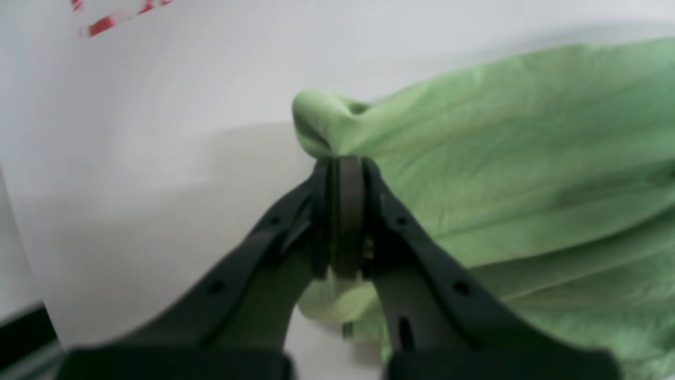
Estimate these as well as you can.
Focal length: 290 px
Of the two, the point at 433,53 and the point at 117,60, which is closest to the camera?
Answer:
The point at 433,53.
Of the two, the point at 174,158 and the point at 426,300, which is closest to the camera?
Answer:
The point at 426,300.
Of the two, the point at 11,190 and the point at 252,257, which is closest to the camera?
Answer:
The point at 252,257.
